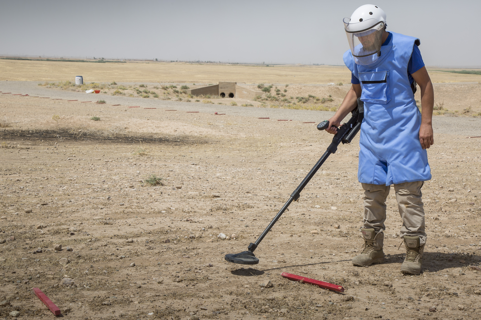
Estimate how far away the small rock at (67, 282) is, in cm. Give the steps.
Endpoints: (59, 283), (74, 283)
True size ~ 11.2 cm
Size in pixels = 74 - 59 = 15 px
Focal length ~ 400 px
Depth = focal length * true size / size in pixels = 400 * 11.2 / 15 = 298.7 cm
